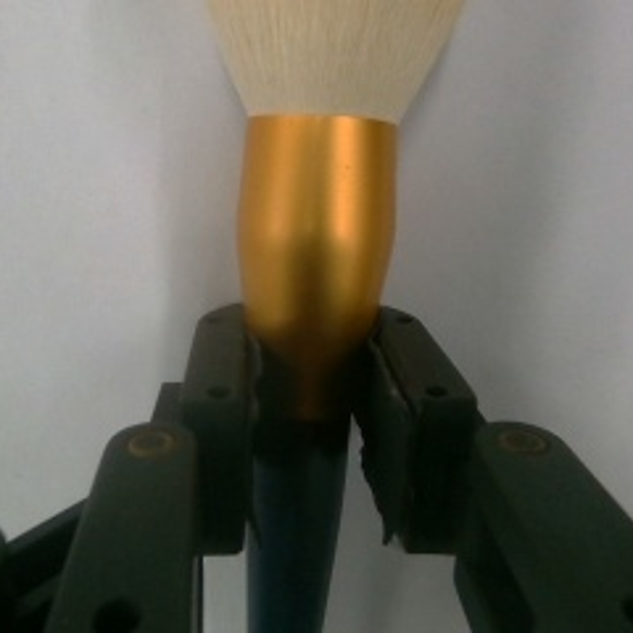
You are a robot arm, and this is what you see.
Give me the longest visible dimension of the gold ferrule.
42 mm.

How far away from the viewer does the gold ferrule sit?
74 mm.

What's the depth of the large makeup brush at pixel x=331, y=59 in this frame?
74 mm.

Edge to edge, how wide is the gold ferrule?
20 mm.

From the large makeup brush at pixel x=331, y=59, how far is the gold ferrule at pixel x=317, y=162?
13 mm.

